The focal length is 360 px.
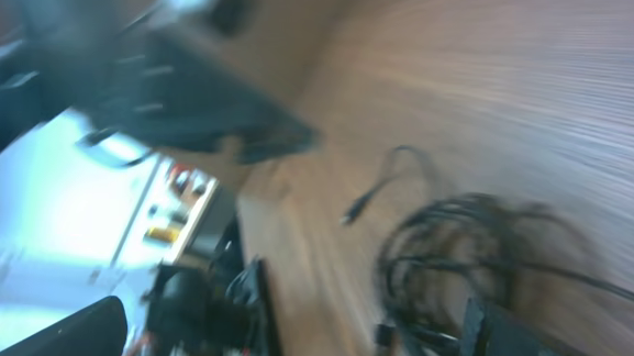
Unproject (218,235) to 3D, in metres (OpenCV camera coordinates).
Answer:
(-0.660, 0.385, 2.338)

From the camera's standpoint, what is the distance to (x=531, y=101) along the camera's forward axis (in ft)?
0.92

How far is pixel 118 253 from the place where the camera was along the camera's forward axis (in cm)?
245.1

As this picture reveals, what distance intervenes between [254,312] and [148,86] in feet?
1.24

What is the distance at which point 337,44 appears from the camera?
765 mm

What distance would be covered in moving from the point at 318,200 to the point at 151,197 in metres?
2.10

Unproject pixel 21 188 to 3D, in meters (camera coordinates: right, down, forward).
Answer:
(-1.930, 0.068, 2.211)

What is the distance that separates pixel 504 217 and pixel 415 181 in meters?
0.11

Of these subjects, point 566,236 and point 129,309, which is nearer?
point 566,236

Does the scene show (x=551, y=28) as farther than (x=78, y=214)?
No

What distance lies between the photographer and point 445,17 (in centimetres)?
43.8

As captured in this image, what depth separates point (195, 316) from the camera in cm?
40.9

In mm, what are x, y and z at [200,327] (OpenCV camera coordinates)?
(-139, 179, 414)

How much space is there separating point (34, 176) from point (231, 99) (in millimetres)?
2708

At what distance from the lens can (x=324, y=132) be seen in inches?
24.38

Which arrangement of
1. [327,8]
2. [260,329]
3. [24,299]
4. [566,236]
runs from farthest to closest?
1. [327,8]
2. [260,329]
3. [24,299]
4. [566,236]

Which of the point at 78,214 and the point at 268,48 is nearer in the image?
the point at 268,48

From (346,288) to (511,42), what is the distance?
0.932 ft

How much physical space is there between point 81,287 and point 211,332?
156 millimetres

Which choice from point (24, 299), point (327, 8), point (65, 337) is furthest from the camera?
point (327, 8)

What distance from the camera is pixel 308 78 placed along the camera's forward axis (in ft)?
2.80

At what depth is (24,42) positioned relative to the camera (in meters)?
0.24

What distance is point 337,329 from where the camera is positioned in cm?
36.7
